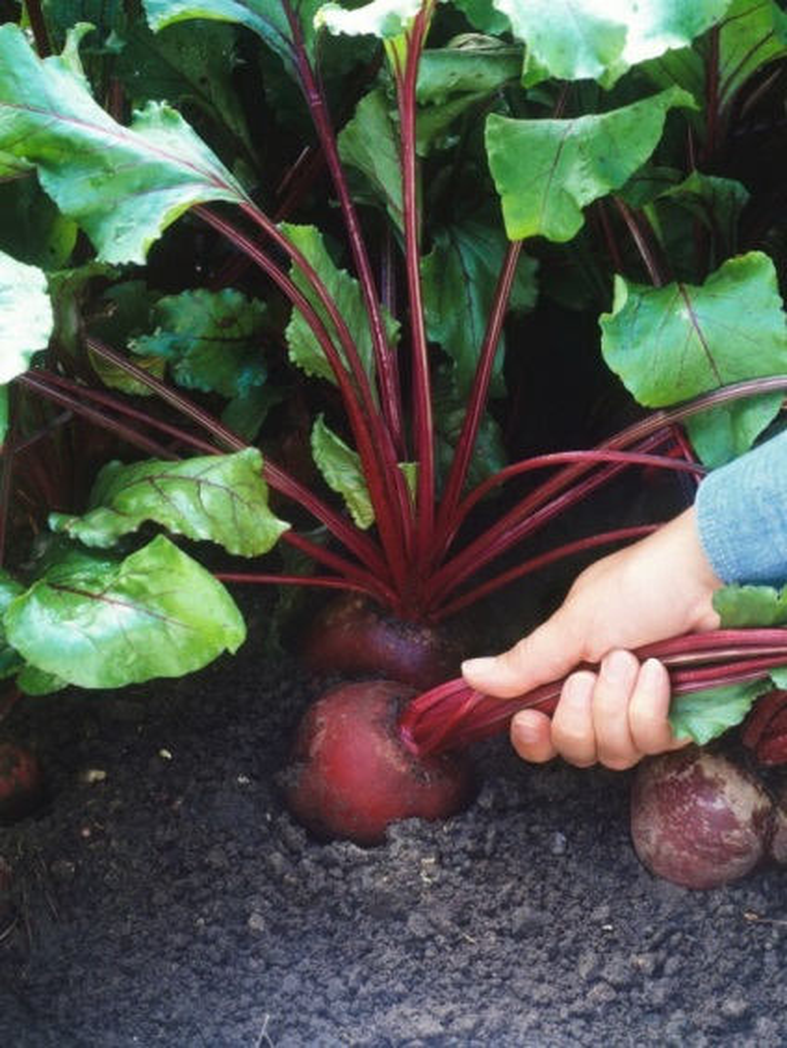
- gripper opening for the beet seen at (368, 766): 95 millimeters
